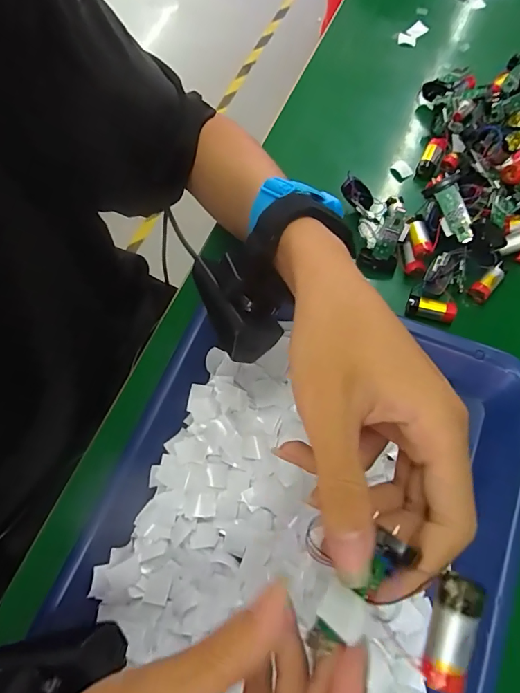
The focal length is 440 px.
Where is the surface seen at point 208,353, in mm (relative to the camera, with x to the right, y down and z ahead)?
(-37, 5, 327)

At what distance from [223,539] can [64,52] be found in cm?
29.5

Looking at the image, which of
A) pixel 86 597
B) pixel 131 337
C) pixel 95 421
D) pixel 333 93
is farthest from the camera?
pixel 333 93

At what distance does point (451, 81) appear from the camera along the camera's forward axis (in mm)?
399

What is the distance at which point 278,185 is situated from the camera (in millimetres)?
247

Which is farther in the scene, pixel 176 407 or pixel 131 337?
pixel 131 337

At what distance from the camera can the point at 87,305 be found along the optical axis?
0.328 meters

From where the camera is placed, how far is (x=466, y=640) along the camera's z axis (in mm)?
149

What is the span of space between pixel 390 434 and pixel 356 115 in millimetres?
387

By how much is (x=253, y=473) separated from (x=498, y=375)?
0.183 m

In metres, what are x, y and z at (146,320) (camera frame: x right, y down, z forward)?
(-0.114, -0.027, 0.453)

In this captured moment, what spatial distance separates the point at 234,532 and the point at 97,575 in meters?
0.086

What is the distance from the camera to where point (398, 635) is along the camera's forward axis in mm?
266

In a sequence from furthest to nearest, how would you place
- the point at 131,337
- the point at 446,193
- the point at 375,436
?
the point at 131,337 > the point at 446,193 > the point at 375,436

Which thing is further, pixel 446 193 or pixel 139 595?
pixel 446 193

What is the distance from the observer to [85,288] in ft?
1.044

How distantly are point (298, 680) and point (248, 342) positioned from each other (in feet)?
0.496

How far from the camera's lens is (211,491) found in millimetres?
301

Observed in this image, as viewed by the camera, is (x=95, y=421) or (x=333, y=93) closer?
(x=95, y=421)

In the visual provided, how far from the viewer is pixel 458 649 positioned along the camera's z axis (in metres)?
0.149

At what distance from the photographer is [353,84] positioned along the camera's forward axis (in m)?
0.453

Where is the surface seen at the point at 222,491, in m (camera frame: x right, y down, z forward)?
(-0.024, 0.098, 0.303)

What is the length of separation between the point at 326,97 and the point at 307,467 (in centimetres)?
42.7
